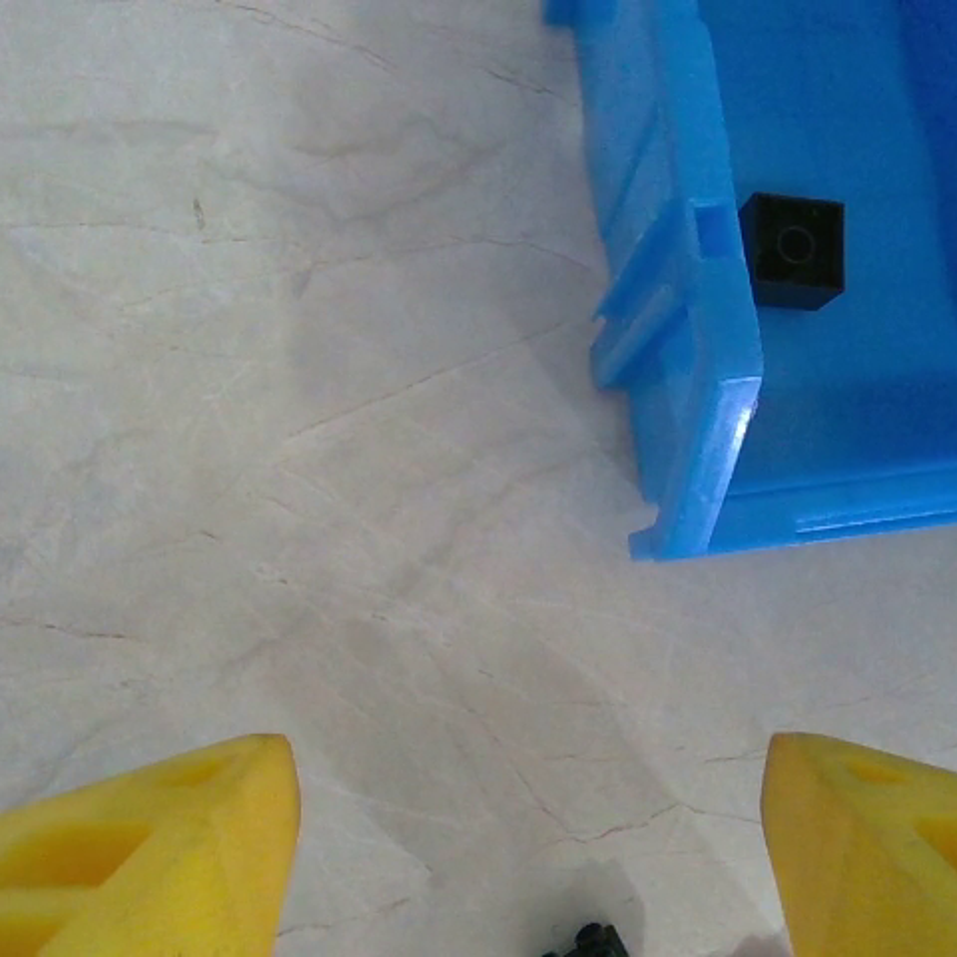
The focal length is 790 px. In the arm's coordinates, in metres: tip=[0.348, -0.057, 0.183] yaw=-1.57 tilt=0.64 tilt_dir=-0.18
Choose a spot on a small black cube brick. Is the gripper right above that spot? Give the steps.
Small black cube brick: at (790, 250)
Spot straight below the gripper: (459, 678)
Offset right in the image ≈ 0.109 m
Offset up in the image ≈ 0.139 m
Image right, in the arm's axes = (cos(yaw), sin(yaw)) = (cos(-1.57), sin(-1.57)) = (0.001, -1.000)
Image up, in the arm's axes = (-sin(yaw), cos(yaw)) = (1.000, 0.001)
Move = offset right · image right + offset up · image up = 0.109 · (0.001, -1.000) + 0.139 · (1.000, 0.001) = (0.139, -0.109) m
Target = tip + move = (0.348, -0.057) + (0.139, -0.109) = (0.487, -0.166) m
Distance to move = √(0.139² + (-0.109)²) = 0.177 m
Lined up (within 0.02 m)? 0.177 ≥ 0.02, so no
